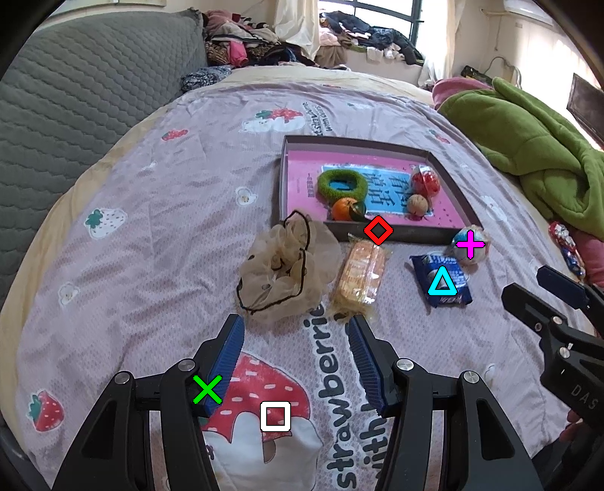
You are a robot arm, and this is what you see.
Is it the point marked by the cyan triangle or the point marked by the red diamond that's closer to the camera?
point marked by the cyan triangle
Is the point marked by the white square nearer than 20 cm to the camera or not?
Yes
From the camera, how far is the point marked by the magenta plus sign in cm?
23
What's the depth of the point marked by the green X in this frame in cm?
7
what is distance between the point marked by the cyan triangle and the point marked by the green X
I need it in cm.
23
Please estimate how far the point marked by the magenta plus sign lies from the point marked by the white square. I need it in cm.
28
